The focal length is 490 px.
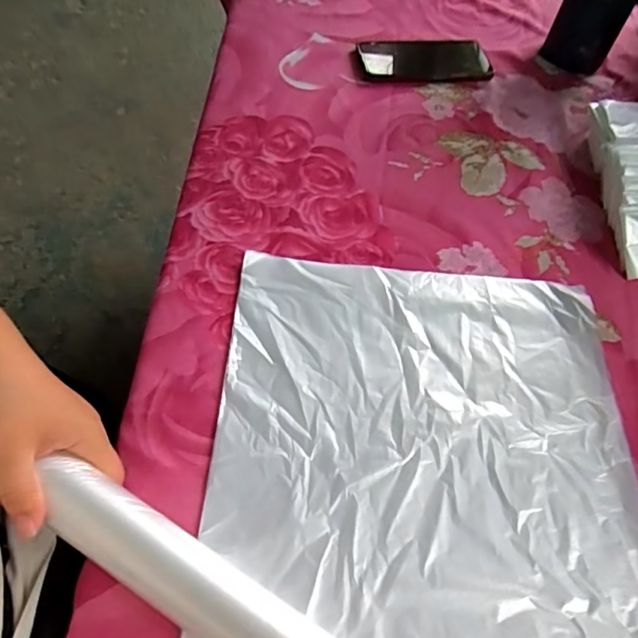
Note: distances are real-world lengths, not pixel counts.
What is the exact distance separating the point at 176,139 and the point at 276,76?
2.634 feet

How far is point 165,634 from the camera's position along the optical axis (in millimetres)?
297

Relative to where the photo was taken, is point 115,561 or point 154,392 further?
point 154,392

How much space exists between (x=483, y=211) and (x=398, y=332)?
17.4 cm

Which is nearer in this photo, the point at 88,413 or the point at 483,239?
the point at 88,413

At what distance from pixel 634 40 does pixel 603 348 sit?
0.493 meters

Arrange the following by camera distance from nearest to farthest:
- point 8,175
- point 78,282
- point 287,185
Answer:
point 287,185, point 78,282, point 8,175

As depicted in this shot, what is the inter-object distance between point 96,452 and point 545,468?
311mm

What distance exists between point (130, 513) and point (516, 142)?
1.684 ft

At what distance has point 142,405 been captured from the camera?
0.371m

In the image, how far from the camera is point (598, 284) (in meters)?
0.453

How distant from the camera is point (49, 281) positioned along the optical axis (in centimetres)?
110.1

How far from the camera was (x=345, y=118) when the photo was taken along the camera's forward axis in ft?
1.782

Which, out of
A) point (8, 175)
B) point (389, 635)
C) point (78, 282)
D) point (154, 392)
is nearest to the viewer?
point (389, 635)

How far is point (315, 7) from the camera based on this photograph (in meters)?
0.652

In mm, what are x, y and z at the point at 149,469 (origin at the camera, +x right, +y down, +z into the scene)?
(-118, 105, 345)

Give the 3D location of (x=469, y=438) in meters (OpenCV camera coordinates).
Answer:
(0.112, 0.089, 0.368)

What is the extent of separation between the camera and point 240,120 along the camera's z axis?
53.8cm

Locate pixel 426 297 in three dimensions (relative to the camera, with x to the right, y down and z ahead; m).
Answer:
(0.094, -0.019, 0.430)

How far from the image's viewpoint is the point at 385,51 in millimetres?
601

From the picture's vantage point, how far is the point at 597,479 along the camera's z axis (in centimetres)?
35.8

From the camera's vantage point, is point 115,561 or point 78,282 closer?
point 115,561

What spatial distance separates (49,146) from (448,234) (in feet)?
3.899
